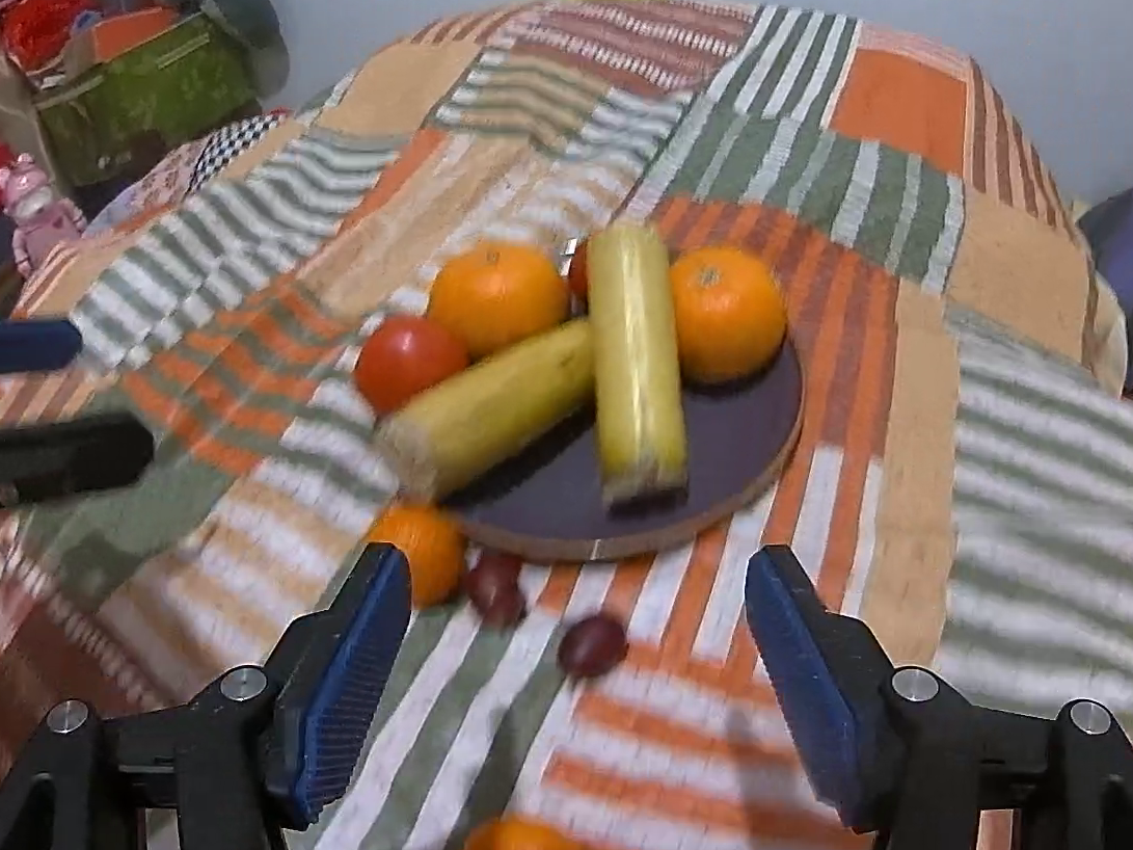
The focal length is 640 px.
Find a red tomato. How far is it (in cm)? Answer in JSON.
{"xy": [405, 356], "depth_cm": 25.2}
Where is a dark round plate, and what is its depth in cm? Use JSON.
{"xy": [538, 507], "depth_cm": 24.3}
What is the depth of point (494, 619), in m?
0.210
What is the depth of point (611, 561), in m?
0.233
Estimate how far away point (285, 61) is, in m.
1.391
